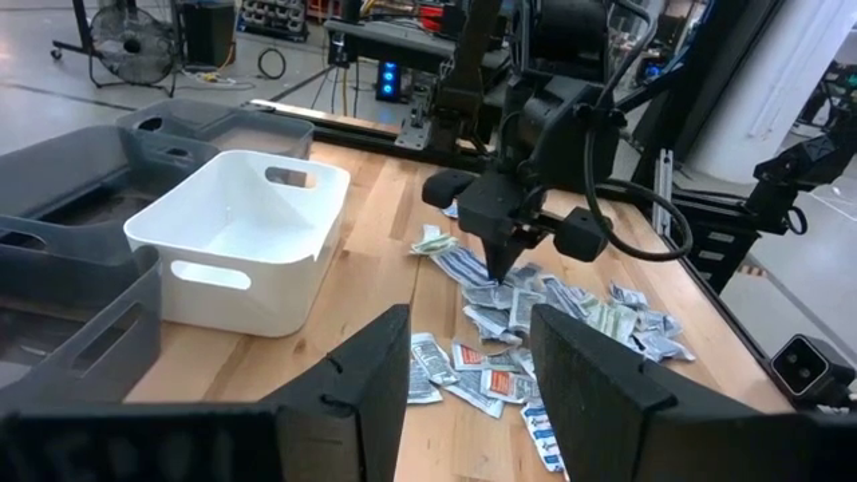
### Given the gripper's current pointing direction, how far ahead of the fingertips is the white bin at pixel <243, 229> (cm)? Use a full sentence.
Measured along the approach axis, the fingertips are short of the white bin at pixel <243, 229> by 32.1 centimetres.

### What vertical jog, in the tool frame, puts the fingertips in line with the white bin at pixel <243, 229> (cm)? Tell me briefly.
It's 7.8 centimetres down.

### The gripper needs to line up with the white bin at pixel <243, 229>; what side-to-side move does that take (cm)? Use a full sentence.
Measured sideways from the fingers, the position of the white bin at pixel <243, 229> is 20.2 centimetres to the left.

